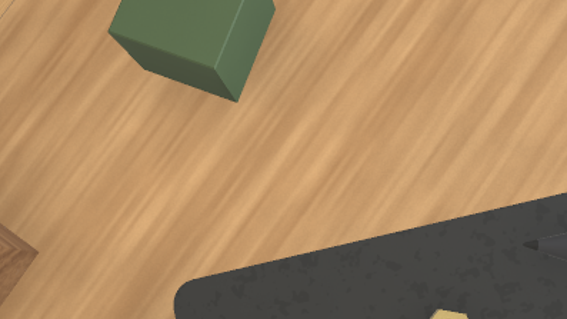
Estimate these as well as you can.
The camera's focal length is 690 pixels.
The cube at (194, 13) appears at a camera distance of 240 mm.
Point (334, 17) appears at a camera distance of 278 mm.
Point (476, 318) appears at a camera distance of 247 mm.
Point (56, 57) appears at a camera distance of 289 mm.
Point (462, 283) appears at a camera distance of 250 mm.
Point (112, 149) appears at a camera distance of 278 mm.
